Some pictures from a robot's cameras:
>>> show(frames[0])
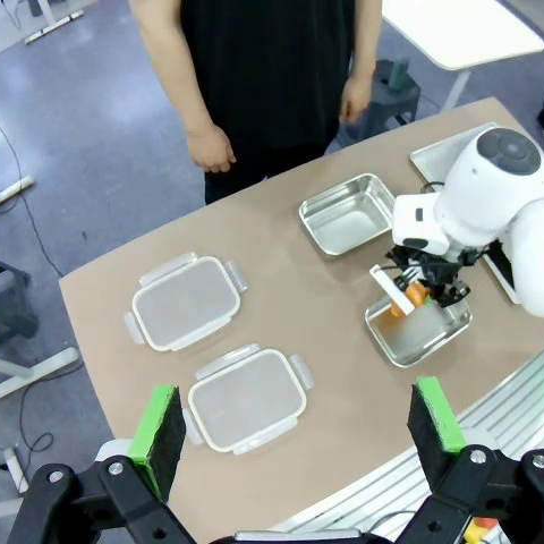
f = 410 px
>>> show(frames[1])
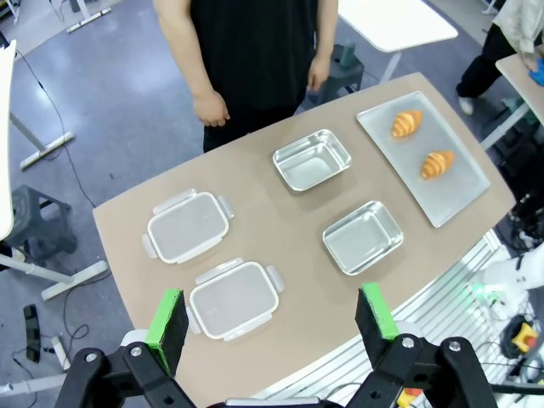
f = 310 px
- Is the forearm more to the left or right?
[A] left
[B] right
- [A]
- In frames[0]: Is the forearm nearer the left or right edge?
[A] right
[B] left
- [A]
